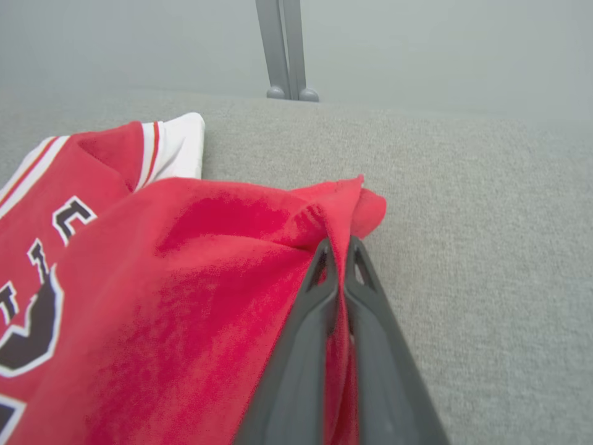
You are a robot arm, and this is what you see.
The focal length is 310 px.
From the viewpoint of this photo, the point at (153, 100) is 346 millimetres away.
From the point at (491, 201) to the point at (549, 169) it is 75 millimetres.
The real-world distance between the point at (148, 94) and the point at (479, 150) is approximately 354 millimetres.
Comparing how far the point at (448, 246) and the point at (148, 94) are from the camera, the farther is the point at (148, 94).
